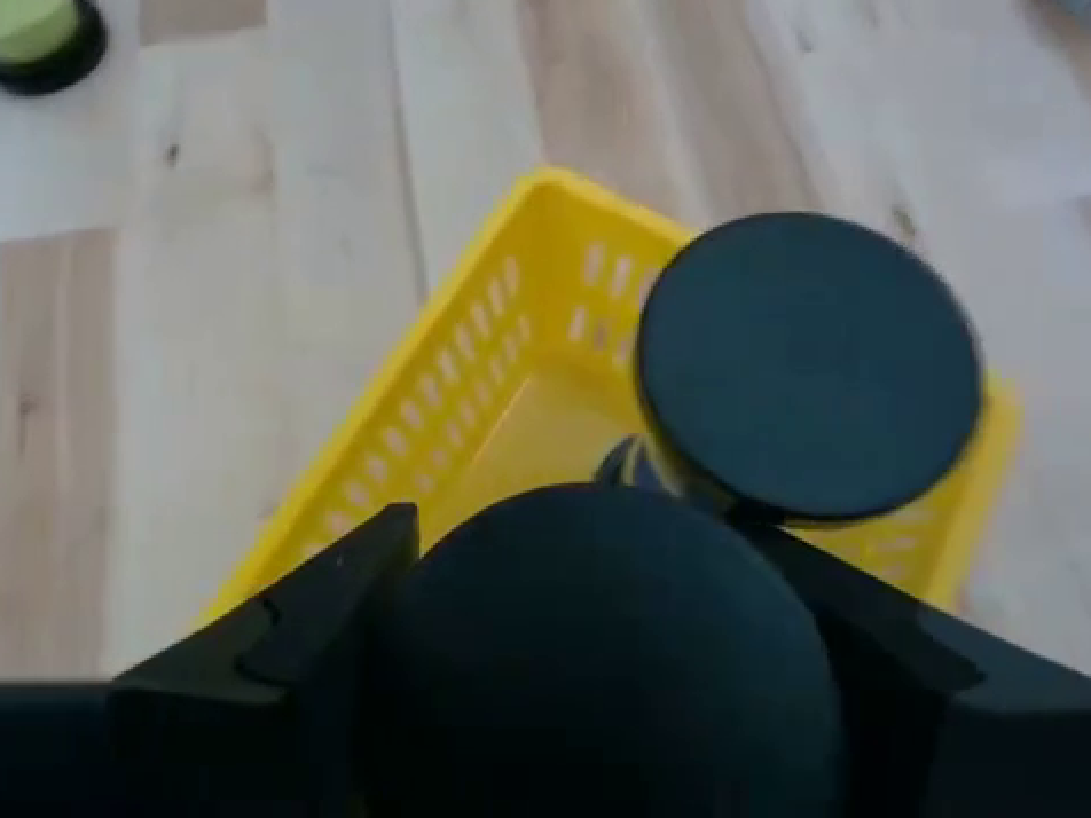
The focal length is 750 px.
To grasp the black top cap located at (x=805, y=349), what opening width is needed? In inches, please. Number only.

1.8

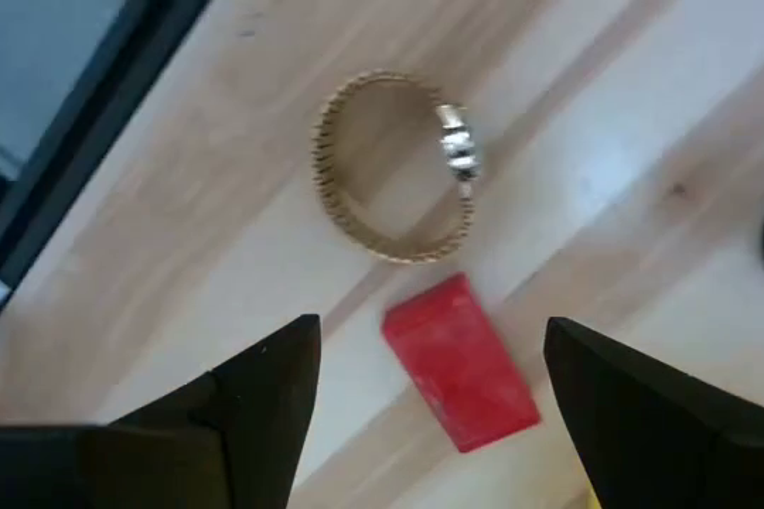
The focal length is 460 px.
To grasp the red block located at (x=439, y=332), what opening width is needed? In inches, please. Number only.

1.3

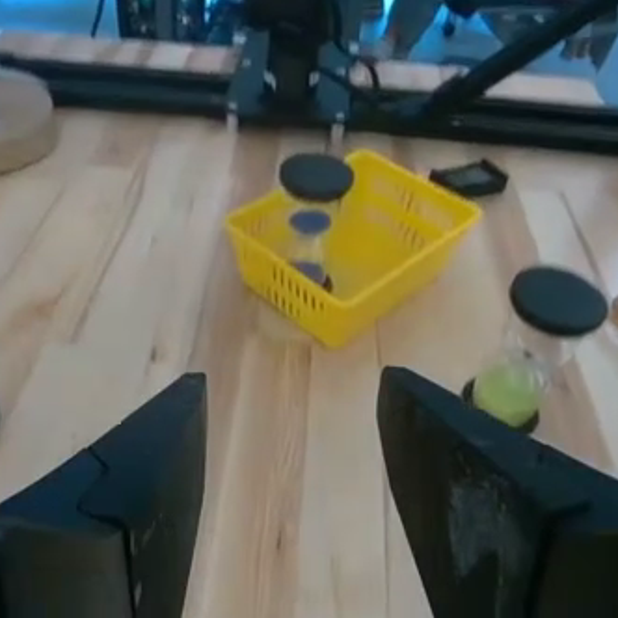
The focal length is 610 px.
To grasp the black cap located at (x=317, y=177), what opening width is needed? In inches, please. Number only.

1.8

